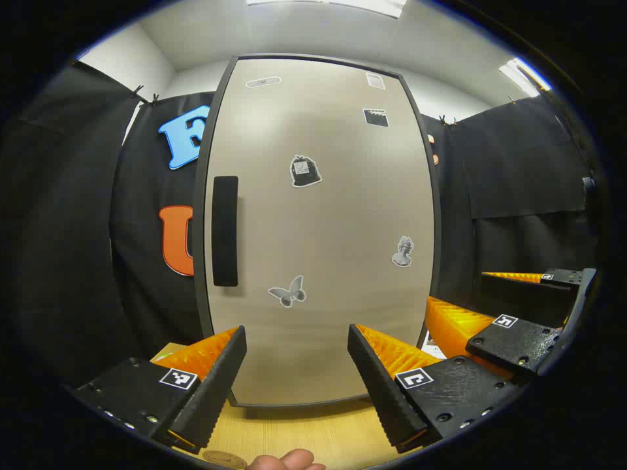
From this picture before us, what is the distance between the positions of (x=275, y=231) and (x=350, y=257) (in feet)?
0.34

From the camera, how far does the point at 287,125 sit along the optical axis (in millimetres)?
257

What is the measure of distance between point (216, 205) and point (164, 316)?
0.67m

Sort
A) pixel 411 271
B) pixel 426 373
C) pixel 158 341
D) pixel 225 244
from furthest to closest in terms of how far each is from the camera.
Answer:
pixel 158 341
pixel 411 271
pixel 225 244
pixel 426 373

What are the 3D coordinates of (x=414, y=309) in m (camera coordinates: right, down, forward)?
(0.164, 0.135, 0.289)

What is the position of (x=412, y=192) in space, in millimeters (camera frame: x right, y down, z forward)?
(152, -74, 288)

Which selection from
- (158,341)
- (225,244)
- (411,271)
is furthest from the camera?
(158,341)

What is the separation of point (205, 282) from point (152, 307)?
2.023ft

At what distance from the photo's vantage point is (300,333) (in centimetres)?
25.1

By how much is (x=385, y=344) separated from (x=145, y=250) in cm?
79.8

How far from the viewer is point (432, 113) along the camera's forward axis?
2.947 ft

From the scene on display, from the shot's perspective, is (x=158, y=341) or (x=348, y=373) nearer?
(x=348, y=373)

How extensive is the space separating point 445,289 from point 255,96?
1098 millimetres

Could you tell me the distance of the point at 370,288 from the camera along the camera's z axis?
0.27 meters

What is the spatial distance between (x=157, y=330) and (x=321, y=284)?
2.514 ft

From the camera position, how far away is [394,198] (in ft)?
0.93

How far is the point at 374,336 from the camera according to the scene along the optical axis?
123mm

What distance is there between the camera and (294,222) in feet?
0.83

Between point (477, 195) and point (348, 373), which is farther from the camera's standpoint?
point (477, 195)

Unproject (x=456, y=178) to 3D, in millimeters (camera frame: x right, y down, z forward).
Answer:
(760, -340, 883)

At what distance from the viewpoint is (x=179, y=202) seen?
63.9cm

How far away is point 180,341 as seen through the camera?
1.885ft

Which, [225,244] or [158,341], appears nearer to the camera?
[225,244]
